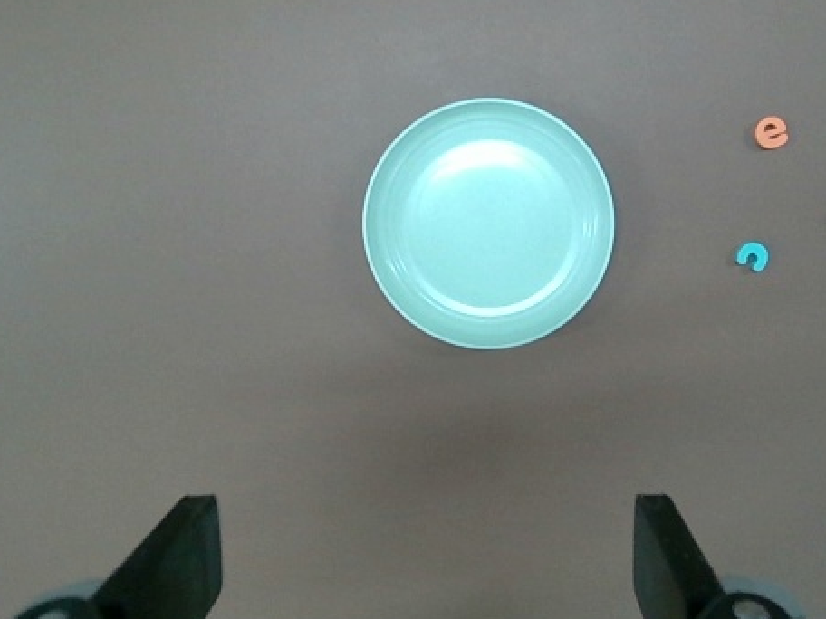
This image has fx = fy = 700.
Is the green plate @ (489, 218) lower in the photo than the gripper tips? no
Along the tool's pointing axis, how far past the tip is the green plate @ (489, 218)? 0.411 metres
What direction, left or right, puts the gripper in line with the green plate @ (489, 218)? right
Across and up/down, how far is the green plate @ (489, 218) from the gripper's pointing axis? 0.023 metres right, 0.048 metres up
